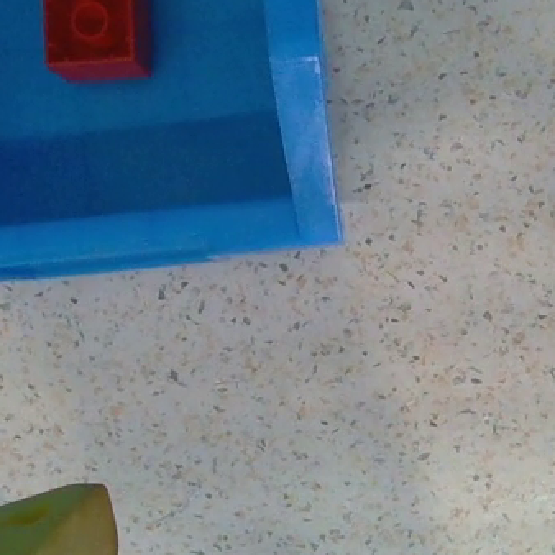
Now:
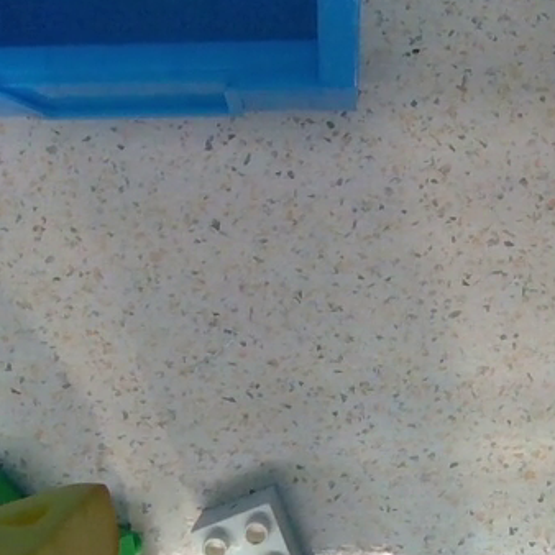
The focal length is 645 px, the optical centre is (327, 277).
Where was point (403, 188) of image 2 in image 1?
[362, 328]
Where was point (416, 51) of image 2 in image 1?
[367, 186]
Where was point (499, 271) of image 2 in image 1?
[468, 410]
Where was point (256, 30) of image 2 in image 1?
[203, 176]
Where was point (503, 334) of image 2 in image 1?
[475, 474]
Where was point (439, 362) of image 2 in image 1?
[410, 506]
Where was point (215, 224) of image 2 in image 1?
[173, 374]
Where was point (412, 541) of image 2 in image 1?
out of view
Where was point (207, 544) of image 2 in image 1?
out of view
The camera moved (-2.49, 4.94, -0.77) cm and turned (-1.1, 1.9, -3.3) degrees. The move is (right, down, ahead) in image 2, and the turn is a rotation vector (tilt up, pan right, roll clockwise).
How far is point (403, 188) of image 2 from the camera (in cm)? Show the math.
Match in image 1: (362, 328)
Lens distortion: small
With the camera's turn undone = (362, 328) rotated by (1.1, -1.9, 3.3) degrees = (338, 317)
Disparity in y = 317 − 188 = 129 px
Pixels from centre = 317 − 277 = 40 px
Depth = (focal length × move down − pixels from centre × move ahead) / disparity = (645 × 4.94 − 40 × (-0.77)) / 129 = (3186.3 − (-30.8)) / 129 = 3217.1 / 129 = 24.9 cm
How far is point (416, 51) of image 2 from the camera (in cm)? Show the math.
Match in image 1: (367, 186)
Lens distortion: small
With the camera's turn undone = (367, 186) rotated by (1.1, -1.9, 3.3) degrees = (351, 175)
Disparity in y = 175 − 51 = 124 px
Pixels from centre = 175 − 277 = -102 px
Depth = (focal length × move down − pixels from centre × move ahead) / disparity = (645 × 4.94 − (-102) × (-0.77)) / 124 = (3186.3 − 78.54) / 124 = 3107.76 / 124 = 25.1 cm
